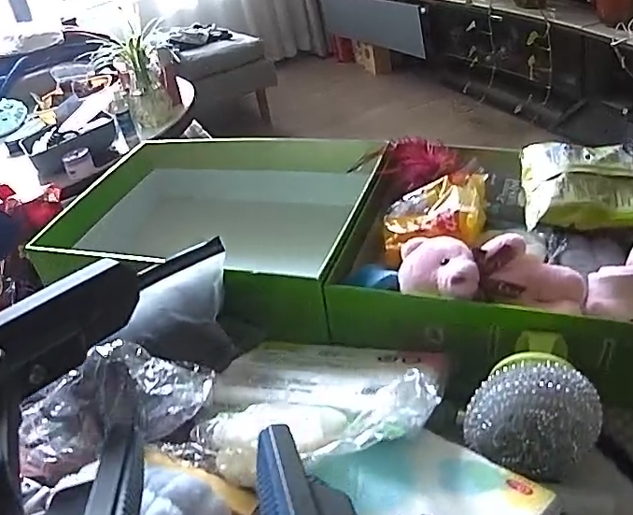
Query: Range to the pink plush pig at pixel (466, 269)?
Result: The camera is 32.6cm from the pink plush pig at pixel (466, 269).
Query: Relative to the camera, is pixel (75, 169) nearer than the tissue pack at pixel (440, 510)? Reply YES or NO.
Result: NO
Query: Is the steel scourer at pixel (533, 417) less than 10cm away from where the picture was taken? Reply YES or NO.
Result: NO
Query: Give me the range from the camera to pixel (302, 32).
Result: That's 271.3cm.
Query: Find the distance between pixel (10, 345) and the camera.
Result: About 10.3cm.
